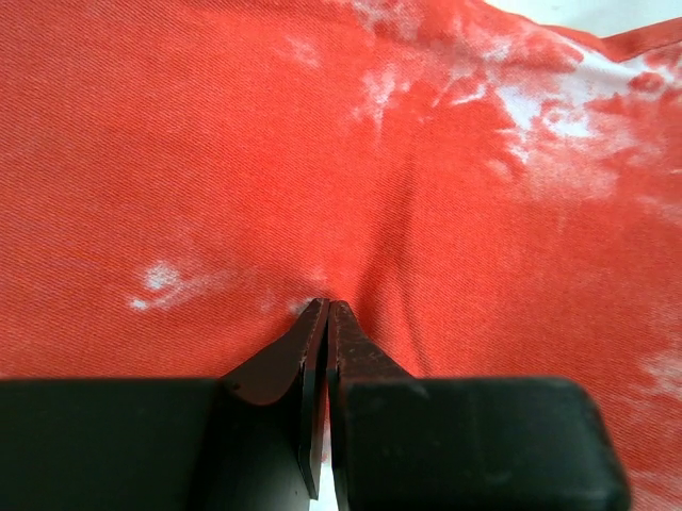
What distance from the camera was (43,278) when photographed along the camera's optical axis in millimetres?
119

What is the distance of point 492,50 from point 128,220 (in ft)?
0.495

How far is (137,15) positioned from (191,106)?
0.034m

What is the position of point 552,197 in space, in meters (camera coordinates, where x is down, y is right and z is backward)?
(-0.026, 0.085, -0.168)

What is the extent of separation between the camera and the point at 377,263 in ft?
0.485

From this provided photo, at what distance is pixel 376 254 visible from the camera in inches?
5.85

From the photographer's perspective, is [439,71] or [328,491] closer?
[328,491]

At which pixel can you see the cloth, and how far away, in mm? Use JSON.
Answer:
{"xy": [427, 160], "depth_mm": 158}

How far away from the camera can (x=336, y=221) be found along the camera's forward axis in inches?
5.81

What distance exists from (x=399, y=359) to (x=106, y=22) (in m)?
0.146

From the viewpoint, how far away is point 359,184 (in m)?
0.153

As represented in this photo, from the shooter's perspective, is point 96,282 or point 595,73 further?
point 595,73

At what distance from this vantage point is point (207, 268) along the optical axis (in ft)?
0.427

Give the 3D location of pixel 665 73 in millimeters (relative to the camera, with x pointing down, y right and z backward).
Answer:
(-85, 146, -187)

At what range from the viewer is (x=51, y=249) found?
121mm

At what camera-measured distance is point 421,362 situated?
0.475 ft

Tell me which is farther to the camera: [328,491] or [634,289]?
[634,289]

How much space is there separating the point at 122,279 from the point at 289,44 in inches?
3.92
